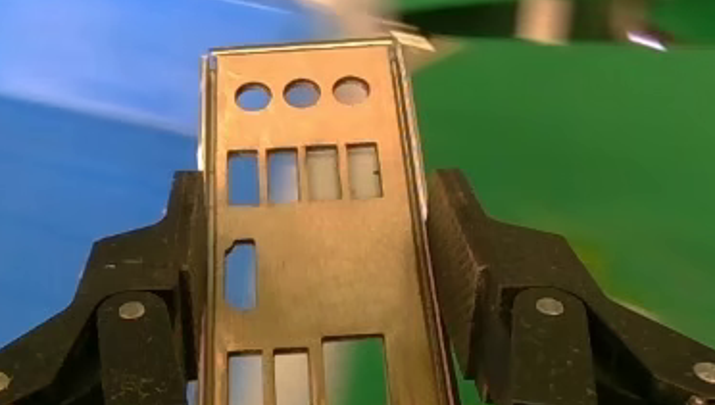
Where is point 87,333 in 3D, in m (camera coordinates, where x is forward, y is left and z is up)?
(0.115, 0.038, -0.019)

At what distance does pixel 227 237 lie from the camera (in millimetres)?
158

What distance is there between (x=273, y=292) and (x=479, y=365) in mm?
38

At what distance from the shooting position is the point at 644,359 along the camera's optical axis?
0.114 metres

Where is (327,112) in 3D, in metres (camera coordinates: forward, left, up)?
(0.175, 0.007, 0.019)

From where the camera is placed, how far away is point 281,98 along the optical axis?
0.178m

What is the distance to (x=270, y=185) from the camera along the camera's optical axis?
0.167 meters

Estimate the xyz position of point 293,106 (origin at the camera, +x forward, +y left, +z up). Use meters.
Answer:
(0.176, 0.014, 0.020)

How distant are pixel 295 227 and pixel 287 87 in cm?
3.6

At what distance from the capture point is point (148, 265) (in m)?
0.129

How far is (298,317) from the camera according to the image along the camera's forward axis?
0.489 feet

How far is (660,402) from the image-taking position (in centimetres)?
11.1

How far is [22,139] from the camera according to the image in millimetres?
297

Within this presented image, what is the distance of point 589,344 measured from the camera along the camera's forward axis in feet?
0.371
